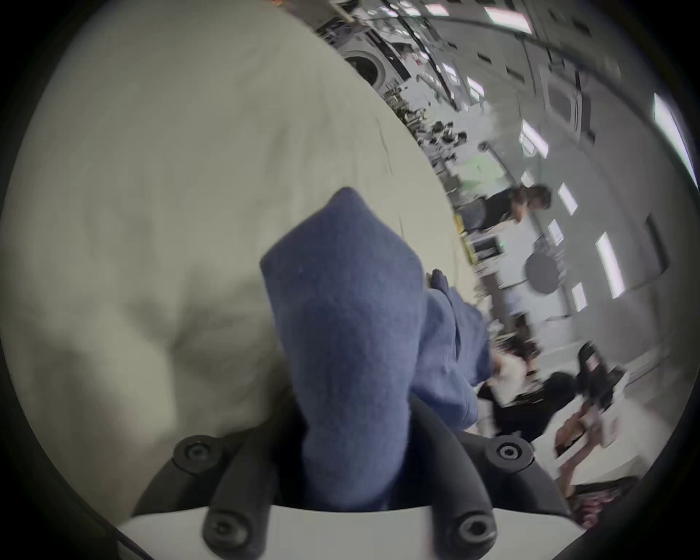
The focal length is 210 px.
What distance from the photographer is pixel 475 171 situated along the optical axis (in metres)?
4.41

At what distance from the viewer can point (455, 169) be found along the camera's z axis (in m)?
4.79

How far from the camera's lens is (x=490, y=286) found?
315.7 centimetres

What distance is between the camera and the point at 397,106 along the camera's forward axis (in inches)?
228.25

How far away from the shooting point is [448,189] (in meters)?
4.92

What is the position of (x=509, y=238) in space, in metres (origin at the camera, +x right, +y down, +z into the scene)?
(4.095, -1.090, 4.241)

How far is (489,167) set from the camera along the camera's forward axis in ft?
13.69

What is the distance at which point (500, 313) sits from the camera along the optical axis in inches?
114.58

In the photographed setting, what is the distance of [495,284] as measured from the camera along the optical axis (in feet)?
10.21

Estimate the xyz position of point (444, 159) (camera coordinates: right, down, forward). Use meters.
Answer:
(2.382, -3.060, 4.320)

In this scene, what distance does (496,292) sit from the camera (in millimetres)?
3064

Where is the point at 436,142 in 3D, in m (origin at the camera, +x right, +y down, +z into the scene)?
(2.054, -3.294, 3.954)
